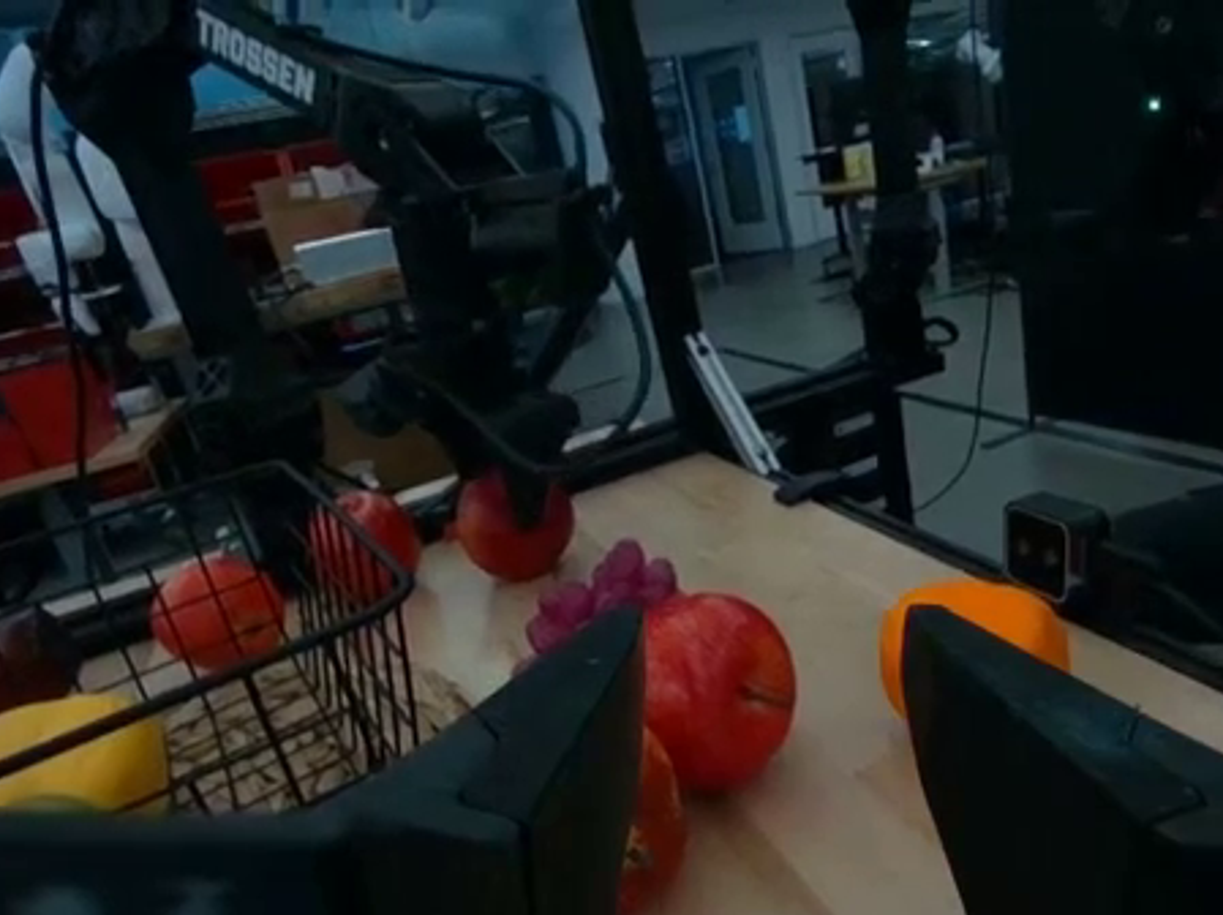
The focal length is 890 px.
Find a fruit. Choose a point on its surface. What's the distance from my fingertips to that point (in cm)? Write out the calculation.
Where the fingertips would meet: at (791, 653), depth ≈ 11.0 cm
Fruit: at (723, 684), depth ≈ 35.8 cm
Ahead = object depth − fingertip depth = 35.8 − 11.0 = 24.8 cm
Right of the fingertips ≈ -0.4 cm
Down from the fingertips ≈ 5.6 cm
Total distance = √(ahead² + right² + down²) = √(24.8² + (-0.4)² + 5.6²) = 25.4 cm
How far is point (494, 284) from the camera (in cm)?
54.4
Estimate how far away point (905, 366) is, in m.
0.87
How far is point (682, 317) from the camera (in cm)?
79.8
